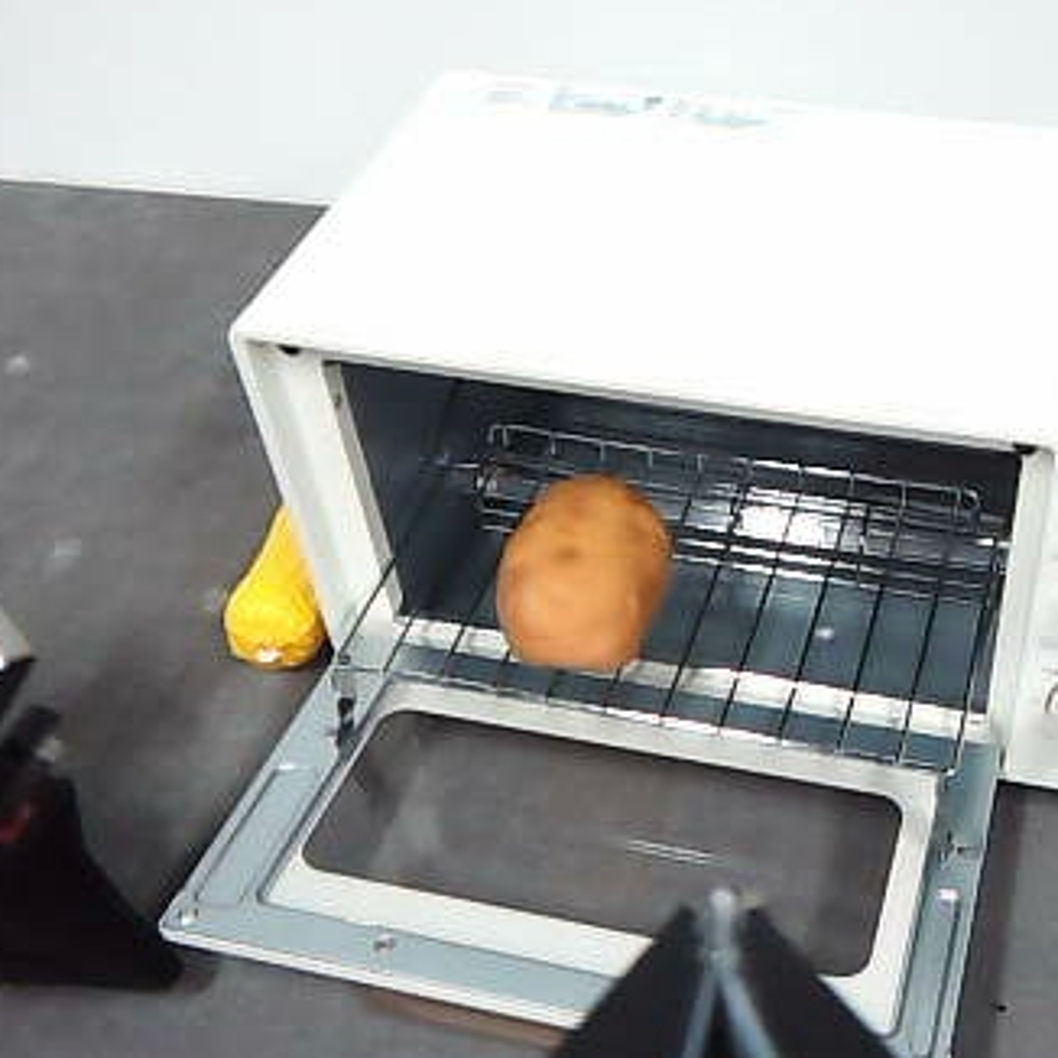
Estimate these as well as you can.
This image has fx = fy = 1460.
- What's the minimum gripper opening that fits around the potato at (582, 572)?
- 6 centimeters.
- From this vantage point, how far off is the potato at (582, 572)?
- 53 centimeters.
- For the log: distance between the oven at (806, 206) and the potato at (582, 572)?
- 17 centimeters.
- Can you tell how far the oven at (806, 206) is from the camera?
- 57 centimeters.
